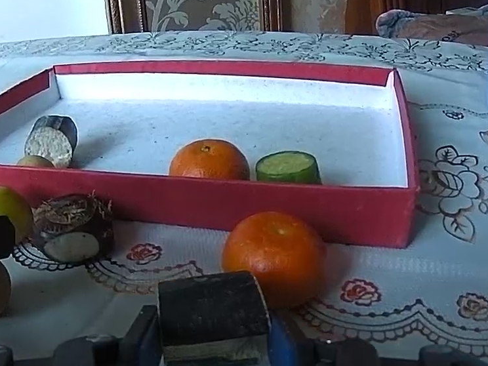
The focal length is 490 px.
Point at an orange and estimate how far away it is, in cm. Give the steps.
Pixel: (208, 159)
Edges: (174, 156), (247, 161)
Size in the image = sqrt((247 - 174)^2 + (161 - 156)^2) = 73 px
Real size: about 3.9 cm
Distance = focal length * real size / size in the image = 490 * 3.9 / 73 = 26.2 cm
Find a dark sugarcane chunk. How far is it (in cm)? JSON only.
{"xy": [212, 319], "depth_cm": 13.4}
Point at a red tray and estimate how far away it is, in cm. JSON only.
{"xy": [162, 195], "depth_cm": 24.3}
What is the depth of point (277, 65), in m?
0.384
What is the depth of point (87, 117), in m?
0.405
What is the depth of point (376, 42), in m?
0.591
